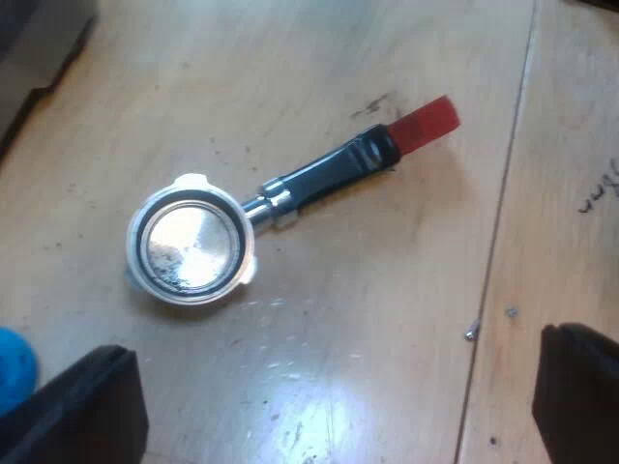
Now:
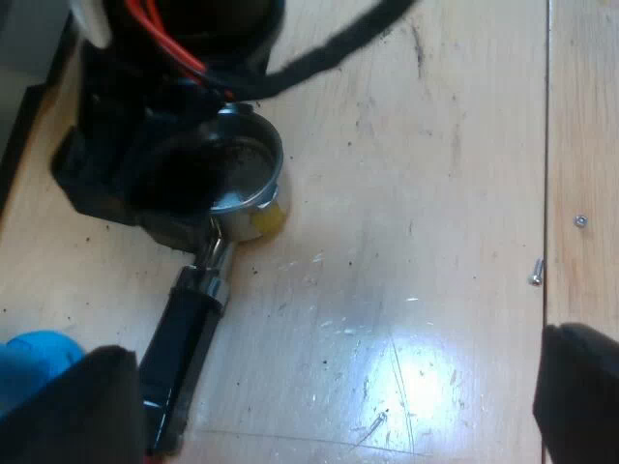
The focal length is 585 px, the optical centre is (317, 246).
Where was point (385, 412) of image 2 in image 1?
[312, 458]
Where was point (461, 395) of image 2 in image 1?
[384, 453]
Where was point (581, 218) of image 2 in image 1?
[513, 310]
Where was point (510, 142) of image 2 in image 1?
[463, 229]
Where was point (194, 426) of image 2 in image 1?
hidden
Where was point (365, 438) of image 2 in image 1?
out of view
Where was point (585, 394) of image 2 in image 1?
on the gripper
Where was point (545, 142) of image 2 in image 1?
[494, 235]
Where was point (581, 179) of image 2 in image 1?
[519, 274]
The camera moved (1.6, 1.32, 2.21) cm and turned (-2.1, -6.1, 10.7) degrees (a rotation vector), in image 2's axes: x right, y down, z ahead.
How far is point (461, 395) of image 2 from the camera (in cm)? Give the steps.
Same point in image 1: (384, 453)
Lens distortion: small
Without the rotation = (384, 453) rotated by (2.1, 6.1, -10.7) degrees = (483, 411)
Shift in x = 483 - 461 = 22 px
Pixels from centre = 483 - 317 = 166 px
Depth = (focal length · move right - pixels from centre · move ahead) / shift = (585 · 1.6 - 166 · 2.21) / 22 = (936 - 366.86) / 22 = 569.14 / 22 = 25.9 cm
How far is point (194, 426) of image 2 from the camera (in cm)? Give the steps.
Same point in image 1: hidden, so can't triangulate
Depth ≈ 27.2 cm
